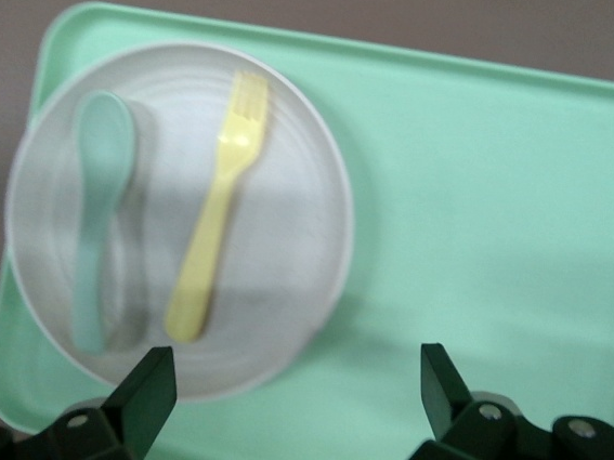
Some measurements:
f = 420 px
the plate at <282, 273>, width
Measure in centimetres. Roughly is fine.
20 cm
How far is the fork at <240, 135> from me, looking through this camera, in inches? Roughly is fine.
9 in
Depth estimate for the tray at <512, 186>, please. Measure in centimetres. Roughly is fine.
23 cm
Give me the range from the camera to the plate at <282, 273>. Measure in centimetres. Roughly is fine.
24 cm
